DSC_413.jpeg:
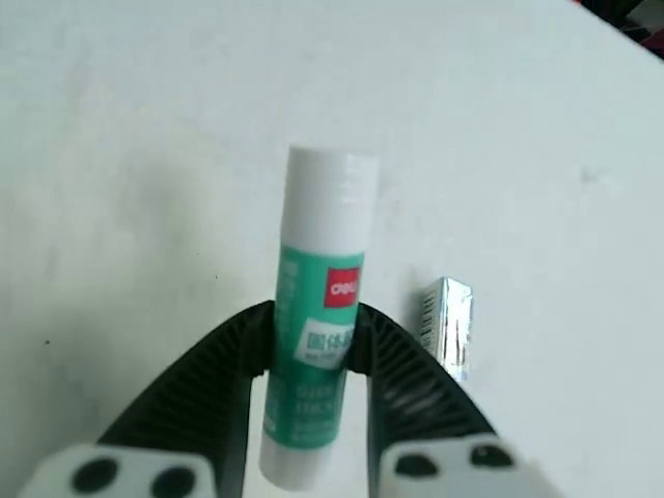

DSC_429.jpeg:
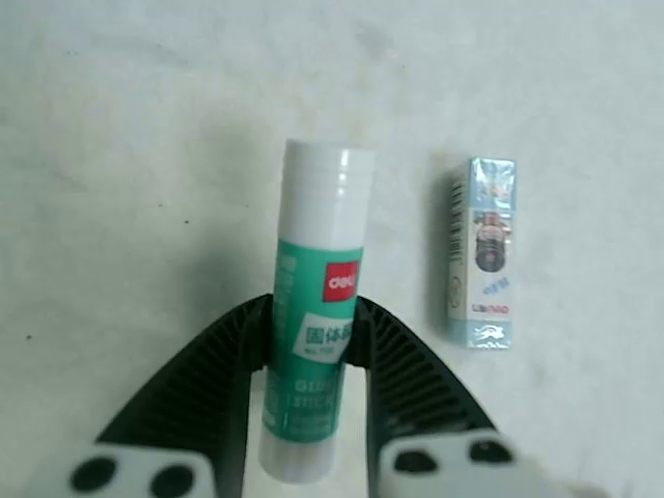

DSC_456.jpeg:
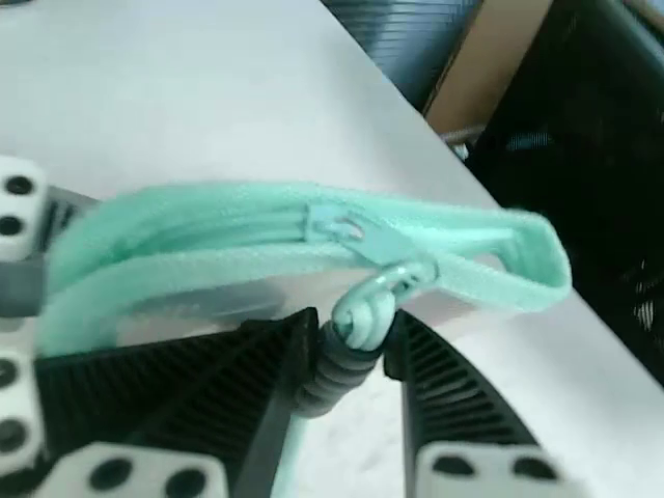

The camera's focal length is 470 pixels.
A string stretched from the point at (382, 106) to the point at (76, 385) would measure 45.2 cm.
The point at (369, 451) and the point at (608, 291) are 36.6 cm apart.
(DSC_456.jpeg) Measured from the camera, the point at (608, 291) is 51.7 cm away.
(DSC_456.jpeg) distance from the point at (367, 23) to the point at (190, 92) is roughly 76.3 cm
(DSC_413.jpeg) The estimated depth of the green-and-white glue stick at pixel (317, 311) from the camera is 11.5 cm.
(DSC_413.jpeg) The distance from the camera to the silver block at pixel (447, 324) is 18.4 cm.
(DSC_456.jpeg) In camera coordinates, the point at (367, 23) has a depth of 104.4 cm.
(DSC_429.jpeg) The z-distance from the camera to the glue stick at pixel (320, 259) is 10.9 cm.
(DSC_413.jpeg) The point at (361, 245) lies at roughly 11.7 cm from the camera.
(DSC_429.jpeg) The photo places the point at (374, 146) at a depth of 16.0 cm.
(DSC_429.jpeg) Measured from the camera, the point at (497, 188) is 14.8 cm away.
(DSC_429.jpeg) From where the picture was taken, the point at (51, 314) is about 14.1 cm away.
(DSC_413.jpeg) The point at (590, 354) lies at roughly 22.2 cm from the camera.
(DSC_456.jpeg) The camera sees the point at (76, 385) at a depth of 9.3 cm.
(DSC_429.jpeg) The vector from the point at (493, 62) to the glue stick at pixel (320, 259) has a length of 10.9 cm.
